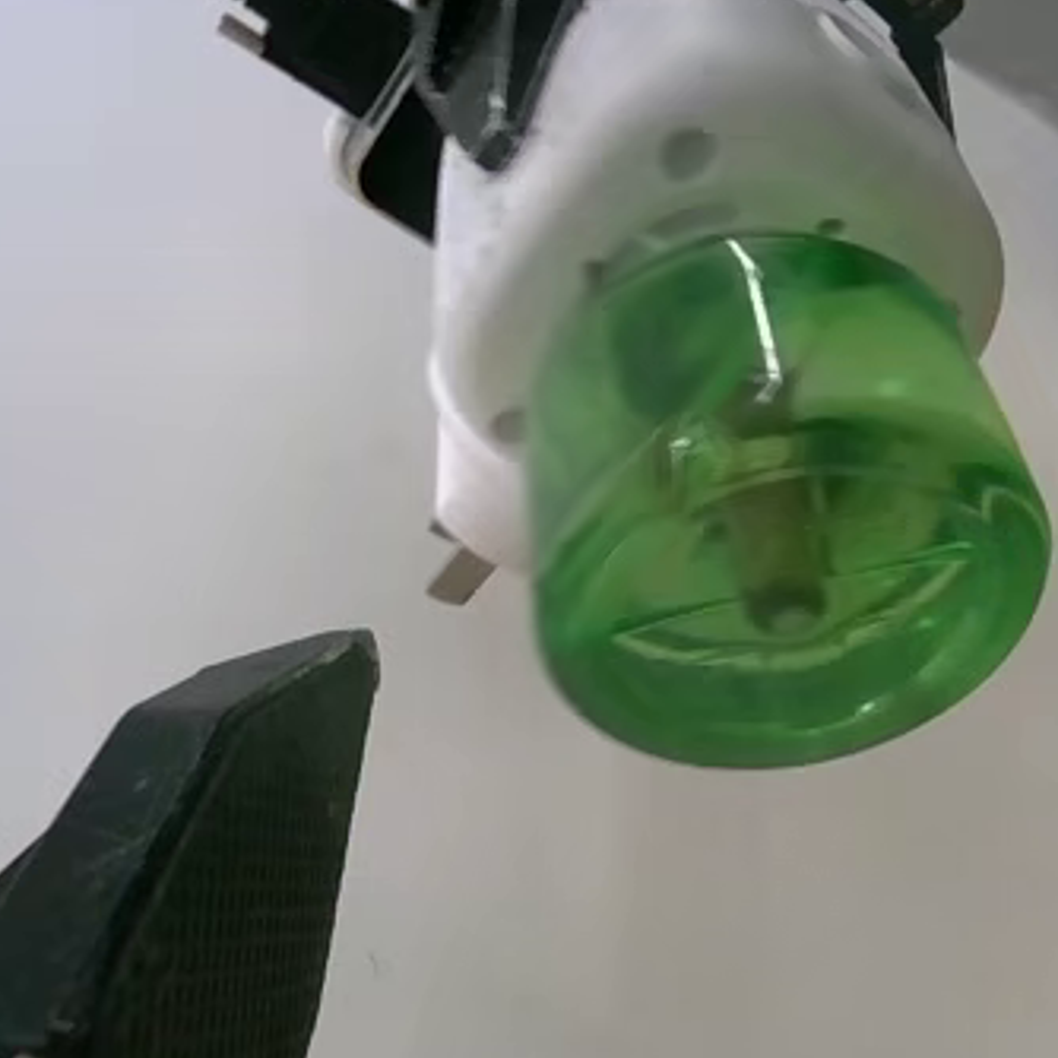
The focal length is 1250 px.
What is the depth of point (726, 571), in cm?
10.7
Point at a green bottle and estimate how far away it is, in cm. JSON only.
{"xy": [790, 517], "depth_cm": 10.4}
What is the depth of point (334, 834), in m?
0.09
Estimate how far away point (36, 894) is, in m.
0.06
